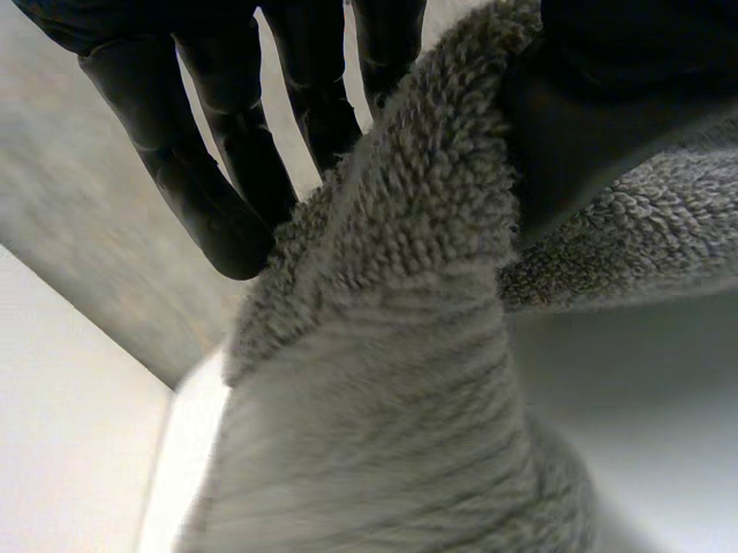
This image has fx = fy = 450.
What's the depth to point (136,440) (cm)? Roughly is fine. Answer in JSON.
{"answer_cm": 54}

camera to point (105,494) distance pls
Use cm. Roughly is fine. Answer in JSON.
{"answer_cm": 45}

Check: point (122,365) nearer than 30 cm to camera? Answer in JSON.
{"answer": false}

